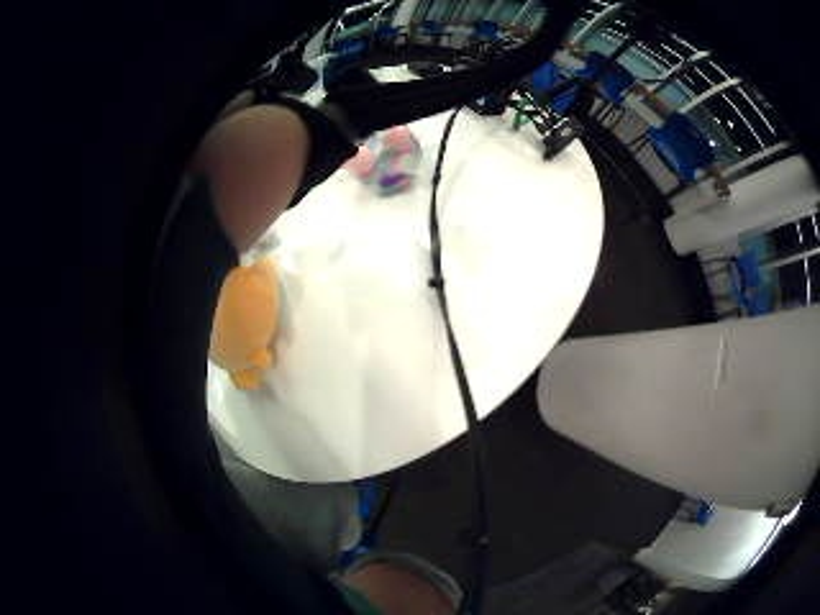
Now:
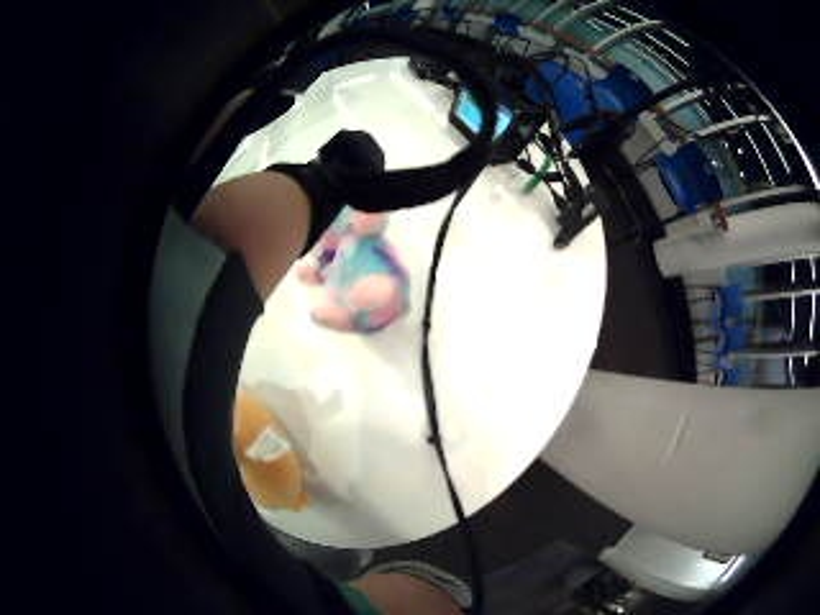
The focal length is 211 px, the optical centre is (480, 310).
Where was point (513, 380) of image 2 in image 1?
[519, 242]
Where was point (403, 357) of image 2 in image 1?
[414, 212]
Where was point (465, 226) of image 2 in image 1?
[465, 145]
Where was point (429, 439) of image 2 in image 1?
[431, 283]
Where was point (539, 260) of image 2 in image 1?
[530, 166]
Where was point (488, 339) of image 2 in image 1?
[490, 207]
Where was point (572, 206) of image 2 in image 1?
[553, 130]
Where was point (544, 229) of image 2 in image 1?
[532, 151]
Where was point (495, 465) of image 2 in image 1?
[512, 336]
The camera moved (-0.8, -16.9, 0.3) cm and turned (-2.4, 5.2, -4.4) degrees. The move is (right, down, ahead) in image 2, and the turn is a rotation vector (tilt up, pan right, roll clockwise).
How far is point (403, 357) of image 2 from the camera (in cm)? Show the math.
Same point in image 1: (414, 212)
Lens distortion: too large to triangulate
Estimated depth ≈ 19.4 cm
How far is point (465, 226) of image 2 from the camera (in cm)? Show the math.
Same point in image 1: (465, 145)
Lens distortion: too large to triangulate
Estimated depth ≈ 24.6 cm
